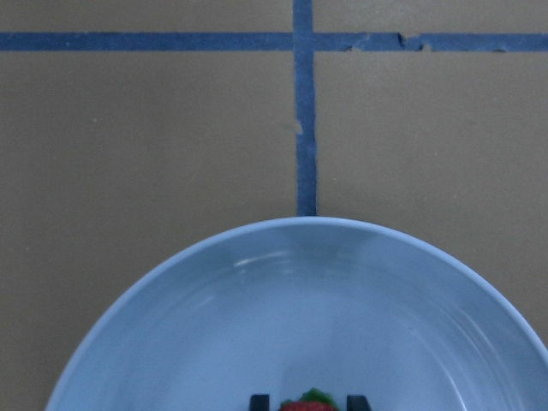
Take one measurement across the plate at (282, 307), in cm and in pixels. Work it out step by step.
Actual span ≈ 15.3 cm
Edges: (105, 314), (518, 314)
Span in the image = 518 − 105 = 413 px
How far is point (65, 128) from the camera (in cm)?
18.3
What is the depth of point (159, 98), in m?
0.186
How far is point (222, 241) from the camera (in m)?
0.152
